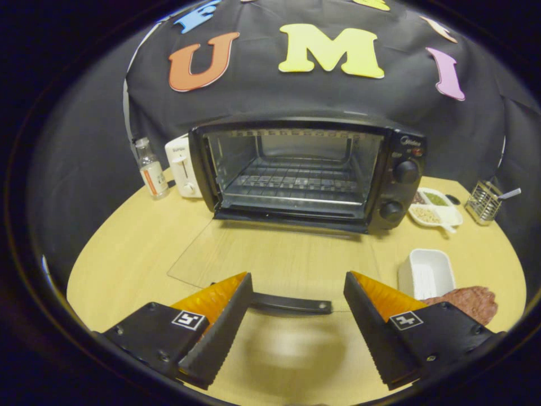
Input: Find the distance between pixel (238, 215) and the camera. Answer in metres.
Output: 0.320 metres
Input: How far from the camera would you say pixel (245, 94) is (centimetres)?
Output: 50.7 centimetres
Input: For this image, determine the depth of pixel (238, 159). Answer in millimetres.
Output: 373 millimetres
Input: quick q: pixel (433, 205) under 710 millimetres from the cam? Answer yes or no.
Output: yes
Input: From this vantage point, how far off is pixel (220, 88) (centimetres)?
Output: 50.1 centimetres
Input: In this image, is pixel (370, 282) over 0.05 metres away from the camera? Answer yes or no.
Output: yes
